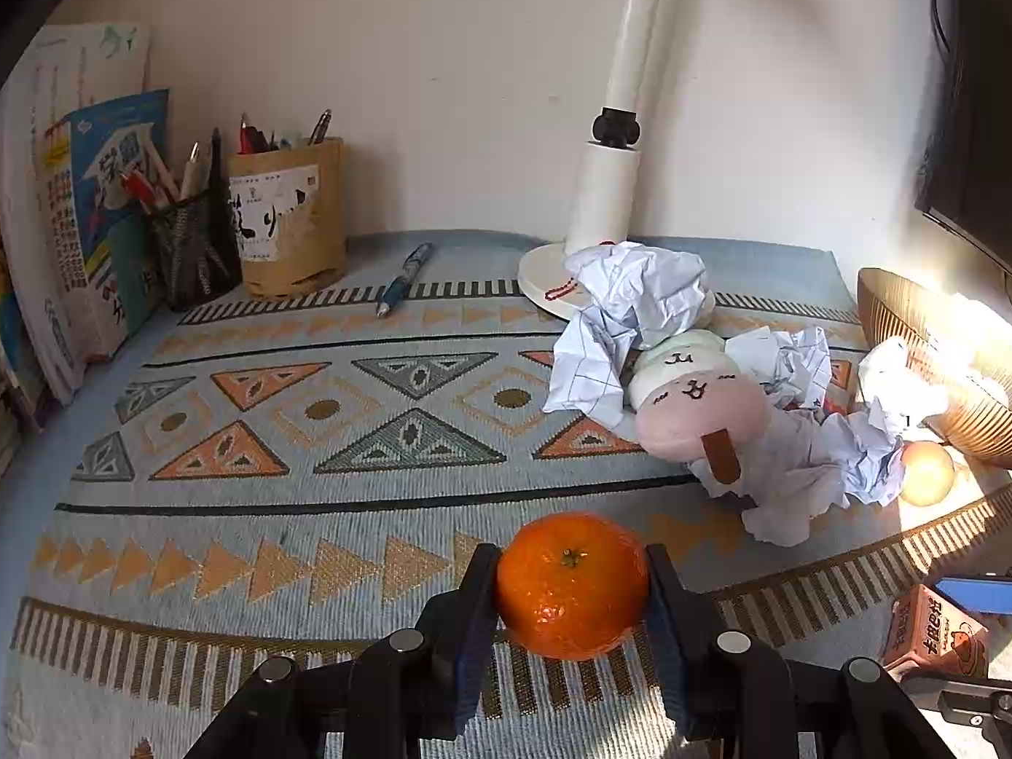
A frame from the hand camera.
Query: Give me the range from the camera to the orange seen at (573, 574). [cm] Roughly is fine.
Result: approximately 10 cm
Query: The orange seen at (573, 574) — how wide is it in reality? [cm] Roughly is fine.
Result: approximately 4 cm
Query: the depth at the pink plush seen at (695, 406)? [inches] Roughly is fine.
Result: approximately 6 in
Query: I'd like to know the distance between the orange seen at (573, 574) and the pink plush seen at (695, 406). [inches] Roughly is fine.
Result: approximately 4 in
